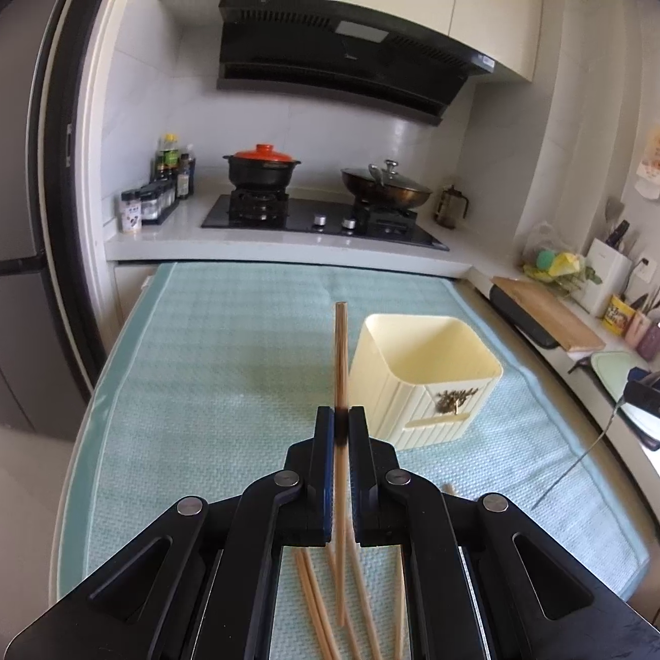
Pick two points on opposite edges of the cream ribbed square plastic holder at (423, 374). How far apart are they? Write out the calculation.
Actual size ≈ 17.5 cm
Edge pixels: (422, 446), (428, 316)
Size in the image = √((428 − 422)² + (446 − 316)²) = 130 px
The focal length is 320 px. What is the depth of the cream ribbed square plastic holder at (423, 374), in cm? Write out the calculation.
Distance from the camera = focal length × actual size / size in the image = 320 × 17.5 / 130 = 43.1 cm
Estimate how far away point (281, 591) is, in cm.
21.7
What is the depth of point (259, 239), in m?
0.720
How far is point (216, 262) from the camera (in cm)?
70.0
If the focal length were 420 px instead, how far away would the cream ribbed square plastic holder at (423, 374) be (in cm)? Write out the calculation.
Distance from the camera = focal length × actual size / size in the image = 420 × 17.5 / 130 = 56.5 cm
